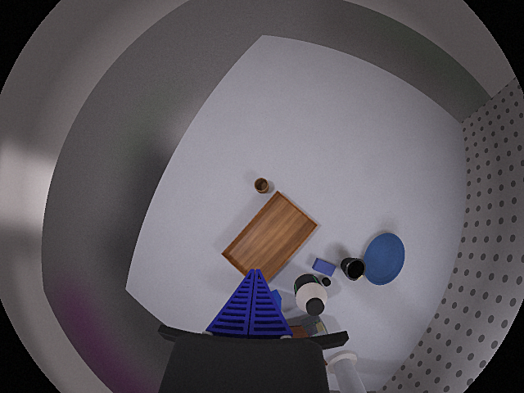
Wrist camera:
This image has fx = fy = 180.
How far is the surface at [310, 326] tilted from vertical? Approximately 0°
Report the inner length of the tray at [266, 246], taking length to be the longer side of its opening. Approximately 18.8 cm
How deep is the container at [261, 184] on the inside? Approximately 2.7 cm
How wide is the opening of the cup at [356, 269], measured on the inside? Approximately 4.0 cm
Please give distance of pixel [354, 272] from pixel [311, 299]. Approximately 15.3 cm
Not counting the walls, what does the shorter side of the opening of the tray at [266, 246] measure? Approximately 11.4 cm
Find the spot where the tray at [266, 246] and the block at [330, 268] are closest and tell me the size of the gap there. Approximately 5.2 cm
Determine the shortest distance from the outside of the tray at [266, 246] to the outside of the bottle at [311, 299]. Approximately 4.7 cm
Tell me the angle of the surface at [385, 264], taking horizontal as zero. Approximately 0°
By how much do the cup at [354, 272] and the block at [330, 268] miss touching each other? Approximately 1.4 cm
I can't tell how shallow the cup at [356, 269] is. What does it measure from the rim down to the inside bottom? Approximately 5.3 cm
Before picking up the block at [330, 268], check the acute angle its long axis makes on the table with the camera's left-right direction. Approximately 25°
